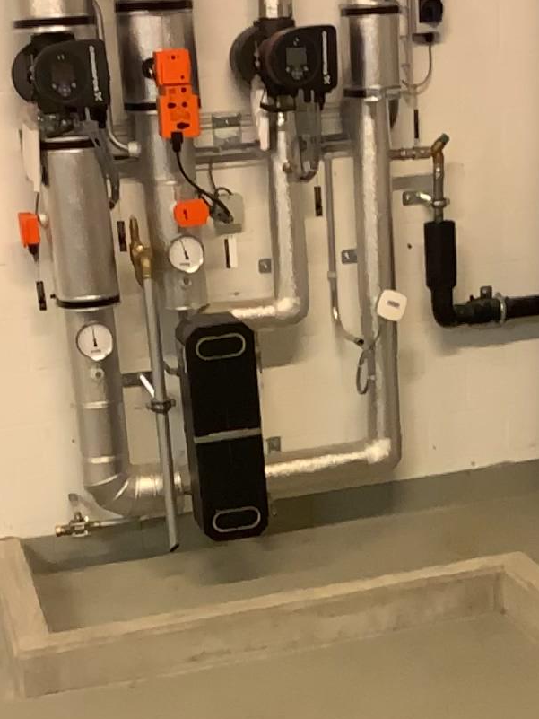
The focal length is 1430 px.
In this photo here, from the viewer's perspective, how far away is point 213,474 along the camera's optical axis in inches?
150

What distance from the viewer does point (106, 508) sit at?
13.4 feet

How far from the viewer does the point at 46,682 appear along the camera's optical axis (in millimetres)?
3357

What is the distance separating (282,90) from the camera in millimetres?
3898

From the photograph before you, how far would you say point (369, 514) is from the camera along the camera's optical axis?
14.0 ft

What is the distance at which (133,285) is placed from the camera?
3.86 metres

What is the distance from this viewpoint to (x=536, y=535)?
163 inches

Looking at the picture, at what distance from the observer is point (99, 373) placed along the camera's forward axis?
3961mm

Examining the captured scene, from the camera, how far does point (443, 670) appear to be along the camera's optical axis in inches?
132

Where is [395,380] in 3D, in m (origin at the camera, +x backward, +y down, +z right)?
(-4.35, 0.06, 0.39)

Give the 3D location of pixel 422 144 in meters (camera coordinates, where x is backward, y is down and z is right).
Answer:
(-4.16, -0.61, 0.44)
